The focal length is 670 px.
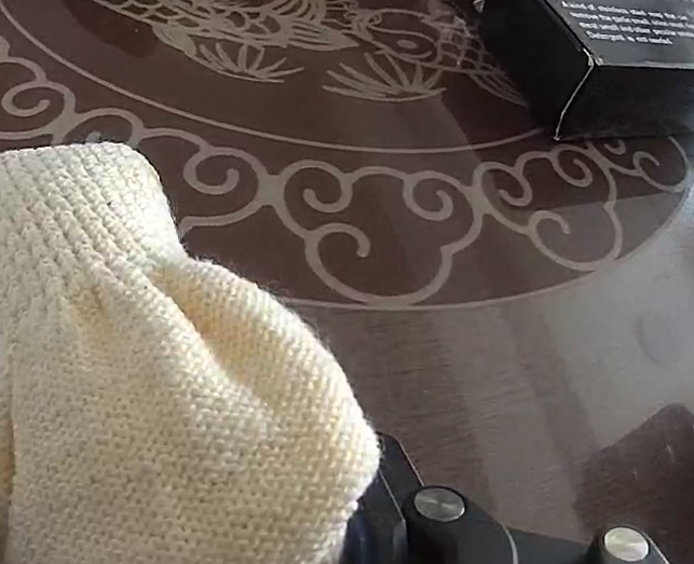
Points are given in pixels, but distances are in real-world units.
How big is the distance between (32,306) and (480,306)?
108mm

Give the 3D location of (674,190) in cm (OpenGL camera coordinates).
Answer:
(11.9, 2.8, -21.6)

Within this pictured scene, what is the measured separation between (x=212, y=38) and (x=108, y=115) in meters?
0.049

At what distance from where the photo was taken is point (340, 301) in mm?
153

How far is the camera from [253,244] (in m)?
0.154

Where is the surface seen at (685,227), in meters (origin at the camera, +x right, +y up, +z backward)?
(0.118, 0.015, -0.207)

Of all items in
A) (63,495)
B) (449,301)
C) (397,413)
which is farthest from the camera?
(449,301)

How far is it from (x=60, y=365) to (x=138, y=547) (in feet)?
0.091

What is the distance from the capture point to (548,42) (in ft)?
0.645

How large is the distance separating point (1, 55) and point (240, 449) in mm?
151

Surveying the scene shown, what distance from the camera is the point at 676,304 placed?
184 mm

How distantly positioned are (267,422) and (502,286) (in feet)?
0.327

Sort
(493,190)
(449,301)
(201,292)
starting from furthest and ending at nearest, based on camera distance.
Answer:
(493,190), (449,301), (201,292)

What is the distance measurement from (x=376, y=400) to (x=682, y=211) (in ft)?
0.458

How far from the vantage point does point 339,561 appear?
8.3 centimetres

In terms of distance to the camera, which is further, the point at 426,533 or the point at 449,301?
the point at 449,301

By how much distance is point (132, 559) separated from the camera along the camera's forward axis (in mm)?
72

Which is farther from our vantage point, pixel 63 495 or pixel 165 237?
pixel 165 237

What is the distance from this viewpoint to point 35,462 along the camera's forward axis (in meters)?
0.076

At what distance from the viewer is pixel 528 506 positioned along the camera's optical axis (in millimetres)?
137

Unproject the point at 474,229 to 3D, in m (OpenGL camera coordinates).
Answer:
(0.035, 0.013, -0.177)

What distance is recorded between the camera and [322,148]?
0.179 meters

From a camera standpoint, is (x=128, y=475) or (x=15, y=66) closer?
(x=128, y=475)
